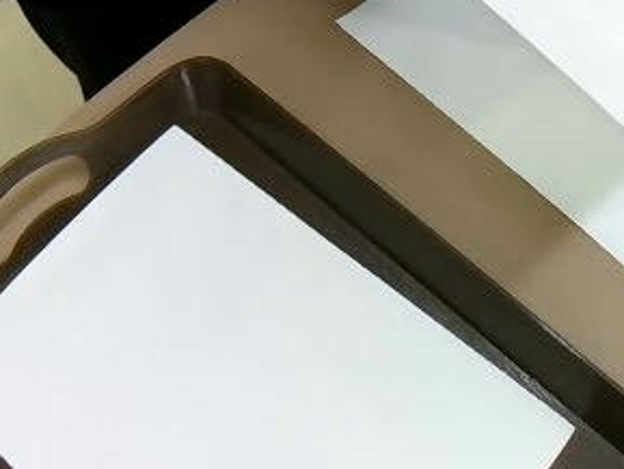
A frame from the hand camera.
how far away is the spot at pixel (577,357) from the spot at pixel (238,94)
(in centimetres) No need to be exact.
25 cm
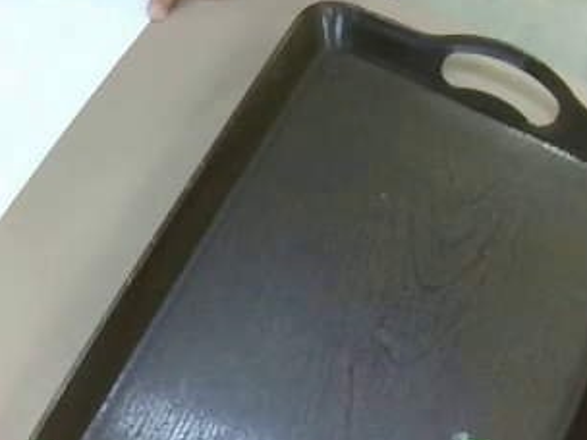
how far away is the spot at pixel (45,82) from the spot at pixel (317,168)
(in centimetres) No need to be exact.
21 cm
